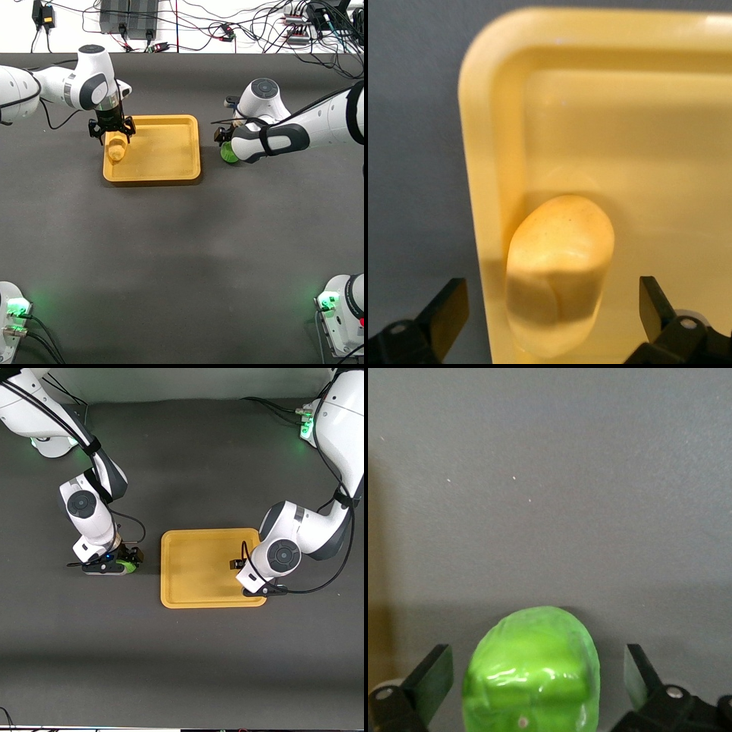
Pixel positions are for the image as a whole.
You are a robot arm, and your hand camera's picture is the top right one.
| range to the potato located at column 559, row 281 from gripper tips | 0.02 meters |
